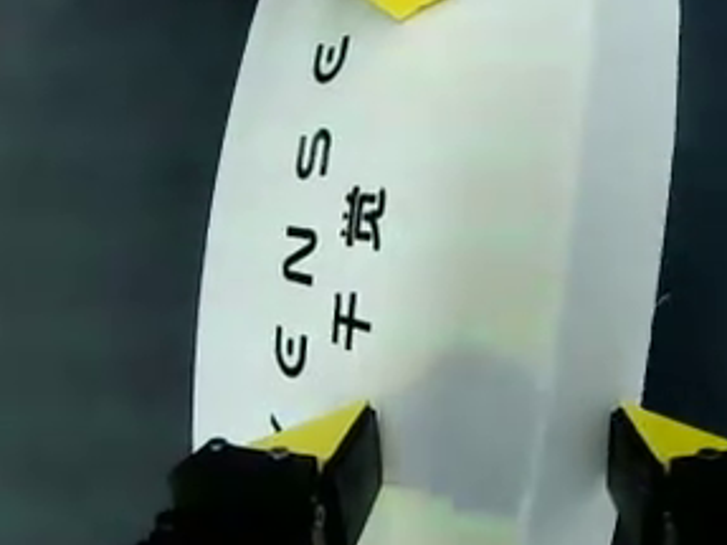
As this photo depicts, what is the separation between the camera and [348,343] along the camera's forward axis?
12.0 centimetres

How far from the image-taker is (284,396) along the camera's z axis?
0.14m

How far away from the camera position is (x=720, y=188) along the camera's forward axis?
0.502 feet

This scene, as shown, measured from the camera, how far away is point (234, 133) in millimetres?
182

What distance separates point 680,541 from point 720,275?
4.98 inches

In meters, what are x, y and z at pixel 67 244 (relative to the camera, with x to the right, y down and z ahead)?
(-0.176, -0.011, 0.280)

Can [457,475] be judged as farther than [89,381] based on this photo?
No

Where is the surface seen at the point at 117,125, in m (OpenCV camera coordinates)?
(-0.138, -0.074, 0.264)

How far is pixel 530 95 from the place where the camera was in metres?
0.09

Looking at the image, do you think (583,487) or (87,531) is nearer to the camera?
(583,487)

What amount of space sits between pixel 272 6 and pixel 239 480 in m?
0.15

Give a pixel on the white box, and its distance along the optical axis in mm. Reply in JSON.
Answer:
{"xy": [467, 201], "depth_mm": 98}

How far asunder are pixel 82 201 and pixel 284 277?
0.656 ft

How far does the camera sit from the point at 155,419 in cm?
24.9

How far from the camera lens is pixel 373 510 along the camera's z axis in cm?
11.6

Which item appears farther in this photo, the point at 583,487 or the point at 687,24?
the point at 687,24

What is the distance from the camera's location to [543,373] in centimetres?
8.7

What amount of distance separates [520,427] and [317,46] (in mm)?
110
